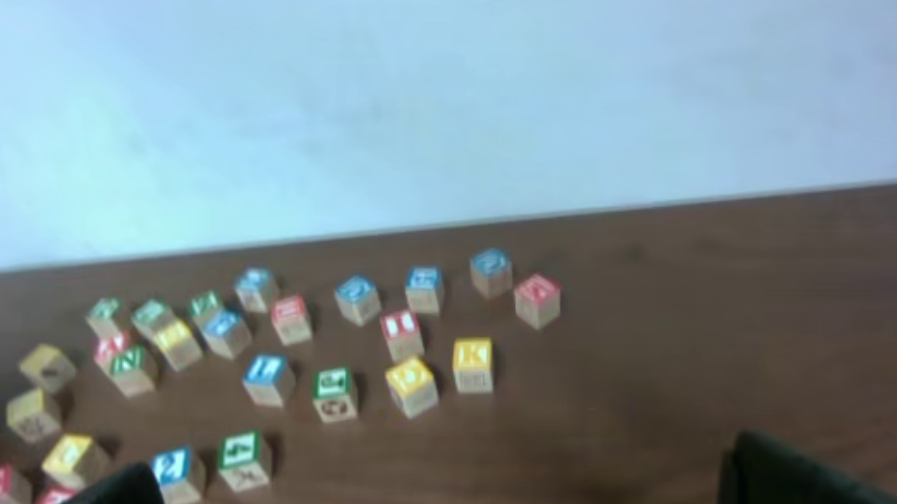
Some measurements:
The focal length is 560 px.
Is it wrong to say the yellow block near column 408, row 375 isn't to the left of the yellow-faced cube near column 48, row 370?
[a] yes [b] no
[b]

To push the green-lettered cube near column 332, row 384 toward the yellow-faced cube near column 48, row 370, which side of the green-lettered cube near column 332, row 384 does my hand go on, right or left, from the camera's view?
[a] right [b] left
[a]

